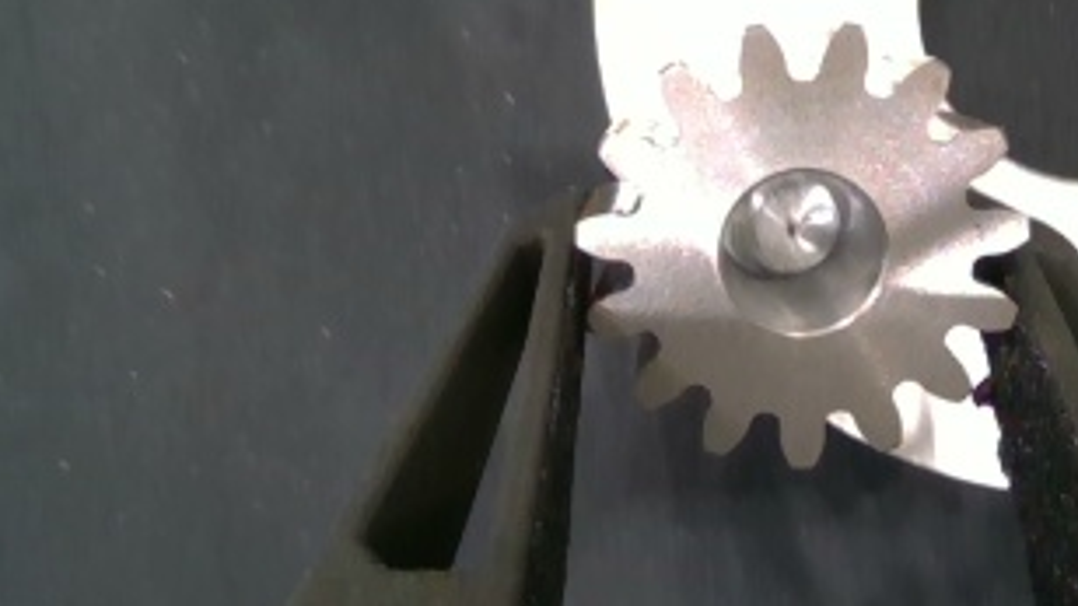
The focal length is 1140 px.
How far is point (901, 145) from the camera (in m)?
0.10
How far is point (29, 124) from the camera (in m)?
0.16
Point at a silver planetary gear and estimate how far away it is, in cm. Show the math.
Location: (799, 236)
Edges: (768, 33), (834, 413)
Size in pixels = sqrt((834 - 768)**2 + (413 - 33)**2) = 386 px
True size ~ 3.6 cm
Distance from the camera = focal length * true size / size in pixels = 1140 * 3.6 / 386 = 10.6 cm
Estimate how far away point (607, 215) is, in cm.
10.8
